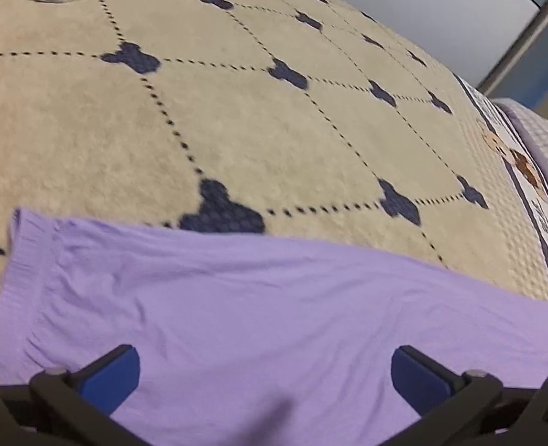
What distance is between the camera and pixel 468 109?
845 mm

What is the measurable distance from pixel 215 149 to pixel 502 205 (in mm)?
492

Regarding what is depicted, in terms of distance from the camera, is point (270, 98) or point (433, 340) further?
point (270, 98)

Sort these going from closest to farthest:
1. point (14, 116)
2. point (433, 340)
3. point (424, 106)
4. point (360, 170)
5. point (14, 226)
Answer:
point (14, 226)
point (14, 116)
point (433, 340)
point (360, 170)
point (424, 106)

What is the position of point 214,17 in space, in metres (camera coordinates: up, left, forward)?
(0.311, 0.087, 0.527)

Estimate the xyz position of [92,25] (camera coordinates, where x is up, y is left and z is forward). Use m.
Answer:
(0.234, 0.208, 0.381)

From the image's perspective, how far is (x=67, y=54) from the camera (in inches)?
12.80

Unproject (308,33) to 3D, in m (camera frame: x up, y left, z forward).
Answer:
(0.341, -0.062, 0.647)

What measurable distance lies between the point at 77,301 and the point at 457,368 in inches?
11.19

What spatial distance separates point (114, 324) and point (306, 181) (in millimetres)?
215

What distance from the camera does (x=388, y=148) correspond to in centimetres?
48.4

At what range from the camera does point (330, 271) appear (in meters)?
0.282

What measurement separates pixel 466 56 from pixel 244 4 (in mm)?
1294

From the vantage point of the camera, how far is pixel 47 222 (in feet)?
0.654

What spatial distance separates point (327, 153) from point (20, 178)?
288mm

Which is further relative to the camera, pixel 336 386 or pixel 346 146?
pixel 346 146

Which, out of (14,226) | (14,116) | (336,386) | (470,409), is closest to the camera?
(470,409)

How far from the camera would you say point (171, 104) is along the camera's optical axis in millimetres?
339

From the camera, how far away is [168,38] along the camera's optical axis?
16.88 inches

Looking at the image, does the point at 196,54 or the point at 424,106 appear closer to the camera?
the point at 196,54

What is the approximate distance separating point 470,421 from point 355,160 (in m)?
0.370

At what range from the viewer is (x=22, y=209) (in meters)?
0.191

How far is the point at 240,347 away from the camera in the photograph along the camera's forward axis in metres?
0.211
